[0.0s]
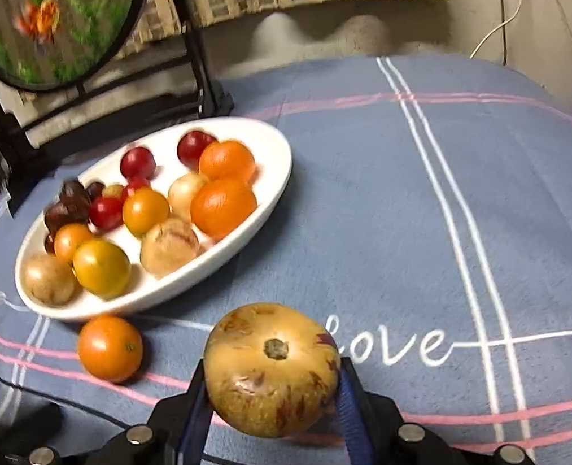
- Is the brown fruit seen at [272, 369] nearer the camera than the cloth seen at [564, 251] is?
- Yes
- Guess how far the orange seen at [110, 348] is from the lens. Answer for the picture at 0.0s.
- ~158 millimetres
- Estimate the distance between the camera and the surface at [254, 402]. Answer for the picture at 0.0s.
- ~88 millimetres
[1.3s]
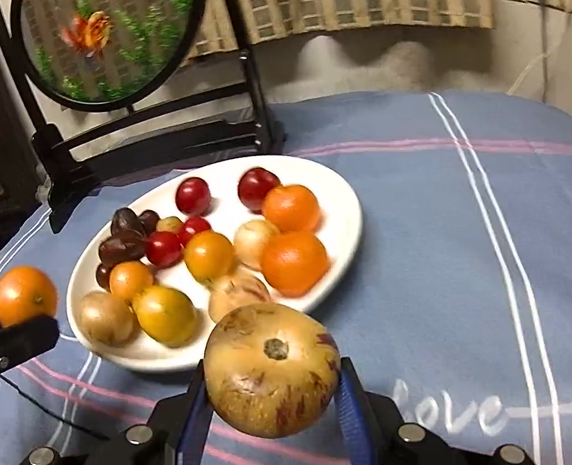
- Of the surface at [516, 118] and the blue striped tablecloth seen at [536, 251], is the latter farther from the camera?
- No
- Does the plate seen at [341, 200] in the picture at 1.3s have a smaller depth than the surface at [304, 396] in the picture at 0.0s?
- No
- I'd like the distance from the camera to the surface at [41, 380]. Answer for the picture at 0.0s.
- ~178 millimetres
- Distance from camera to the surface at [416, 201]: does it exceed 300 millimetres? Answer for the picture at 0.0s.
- No
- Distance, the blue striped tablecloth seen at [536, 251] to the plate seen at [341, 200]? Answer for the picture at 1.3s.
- ~160 millimetres
